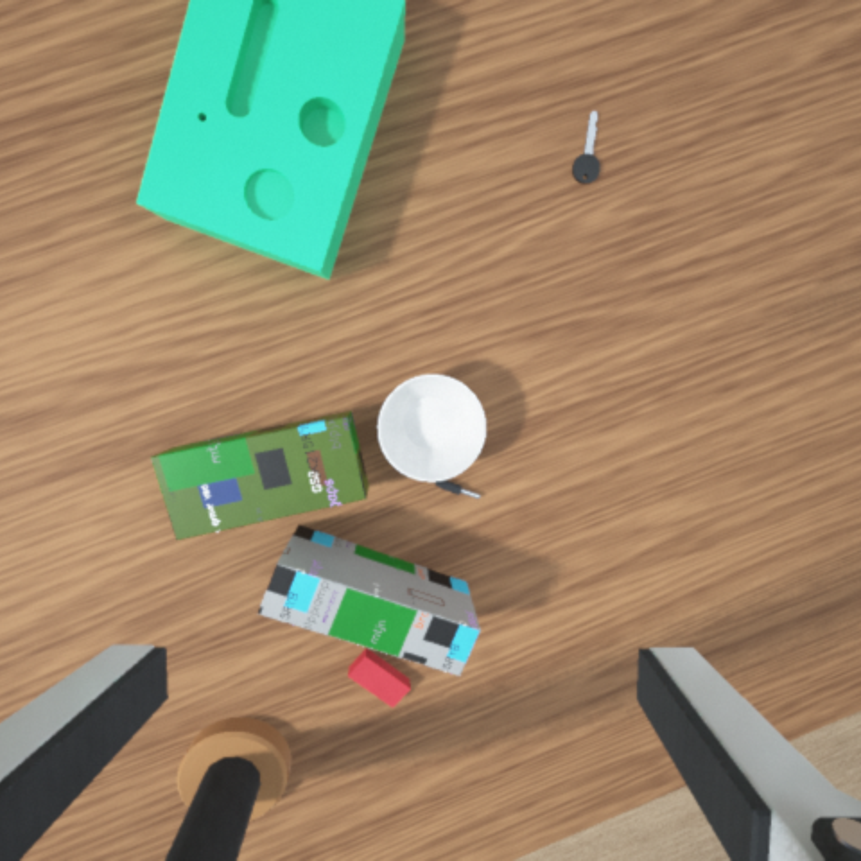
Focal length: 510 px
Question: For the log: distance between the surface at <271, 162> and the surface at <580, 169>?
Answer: 23.0 centimeters.

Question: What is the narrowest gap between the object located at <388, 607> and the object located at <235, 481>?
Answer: 1.9 centimeters.

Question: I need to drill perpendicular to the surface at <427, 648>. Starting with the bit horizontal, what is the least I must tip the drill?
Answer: 90°.

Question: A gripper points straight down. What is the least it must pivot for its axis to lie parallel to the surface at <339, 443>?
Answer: 90°.

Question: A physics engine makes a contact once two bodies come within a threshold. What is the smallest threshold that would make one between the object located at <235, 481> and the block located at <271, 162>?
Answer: 10.3 centimeters.

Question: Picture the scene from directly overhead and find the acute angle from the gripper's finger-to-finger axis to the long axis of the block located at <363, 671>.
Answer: 41°.

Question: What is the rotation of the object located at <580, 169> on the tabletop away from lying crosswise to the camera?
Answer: 74°.

